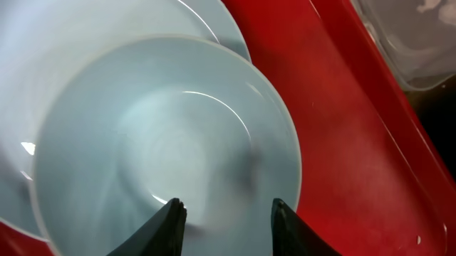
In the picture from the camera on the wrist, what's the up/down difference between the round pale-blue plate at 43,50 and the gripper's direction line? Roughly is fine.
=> up: 5 cm
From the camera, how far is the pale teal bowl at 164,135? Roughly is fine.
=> 16 cm
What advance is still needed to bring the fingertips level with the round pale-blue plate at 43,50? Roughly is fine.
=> 8 cm
